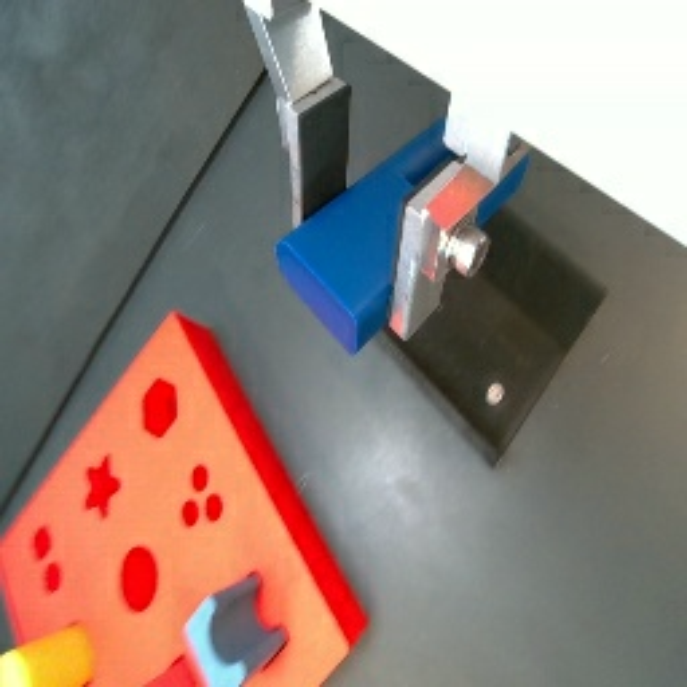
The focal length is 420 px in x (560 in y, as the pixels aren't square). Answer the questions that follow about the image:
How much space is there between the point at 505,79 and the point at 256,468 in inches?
10.25

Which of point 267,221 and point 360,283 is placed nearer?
point 360,283

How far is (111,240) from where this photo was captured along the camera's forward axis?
39.6 cm

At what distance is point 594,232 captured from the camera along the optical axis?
29.1 cm

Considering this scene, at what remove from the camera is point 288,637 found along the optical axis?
0.27m

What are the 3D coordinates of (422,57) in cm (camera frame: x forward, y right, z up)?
(8.2, 1.7, 4.2)

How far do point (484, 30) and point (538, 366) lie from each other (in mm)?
245

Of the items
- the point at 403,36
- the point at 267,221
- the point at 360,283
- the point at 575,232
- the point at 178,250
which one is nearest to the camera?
the point at 403,36

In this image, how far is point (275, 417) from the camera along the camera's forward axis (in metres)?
0.35

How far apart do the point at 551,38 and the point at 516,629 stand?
284 mm

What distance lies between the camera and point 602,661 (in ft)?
0.83

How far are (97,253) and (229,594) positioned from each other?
28.1cm

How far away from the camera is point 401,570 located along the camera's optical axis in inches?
11.78

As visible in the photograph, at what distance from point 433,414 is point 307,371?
10.4 centimetres

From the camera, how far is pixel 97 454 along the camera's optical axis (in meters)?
0.34

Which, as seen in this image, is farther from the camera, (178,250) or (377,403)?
(178,250)

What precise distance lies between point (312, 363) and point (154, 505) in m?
0.14

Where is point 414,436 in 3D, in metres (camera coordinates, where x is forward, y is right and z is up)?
(0.310, 0.058, -0.050)

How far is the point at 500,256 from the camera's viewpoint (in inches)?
11.37

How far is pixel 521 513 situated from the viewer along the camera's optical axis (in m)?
0.28

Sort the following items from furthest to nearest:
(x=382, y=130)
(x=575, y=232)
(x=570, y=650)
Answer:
(x=382, y=130) > (x=575, y=232) > (x=570, y=650)

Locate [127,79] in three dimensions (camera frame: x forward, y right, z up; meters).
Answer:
(0.366, -0.183, 0.176)

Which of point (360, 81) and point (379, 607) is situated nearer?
point (379, 607)
